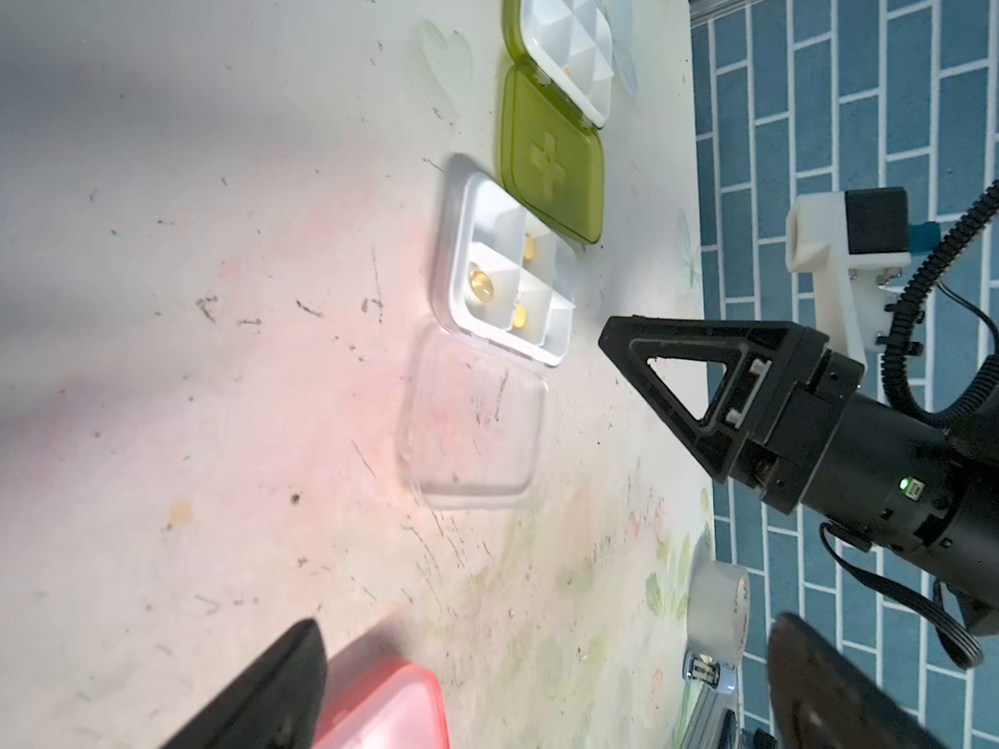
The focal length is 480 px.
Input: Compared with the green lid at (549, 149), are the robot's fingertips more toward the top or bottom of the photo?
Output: bottom
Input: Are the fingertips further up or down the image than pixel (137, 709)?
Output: up
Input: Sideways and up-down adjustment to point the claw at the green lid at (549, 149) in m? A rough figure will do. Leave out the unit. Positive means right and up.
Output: 0.00, 0.06
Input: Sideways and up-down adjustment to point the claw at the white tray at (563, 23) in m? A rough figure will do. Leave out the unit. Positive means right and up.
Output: 0.01, 0.12
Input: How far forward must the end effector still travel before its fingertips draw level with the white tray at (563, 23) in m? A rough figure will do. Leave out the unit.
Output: 0.25
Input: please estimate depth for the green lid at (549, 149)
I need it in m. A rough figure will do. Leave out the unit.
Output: 0.27
